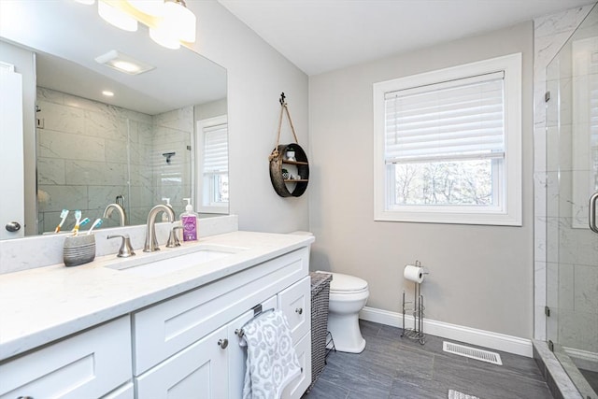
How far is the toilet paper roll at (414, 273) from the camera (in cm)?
207.9
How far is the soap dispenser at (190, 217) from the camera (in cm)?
139.2
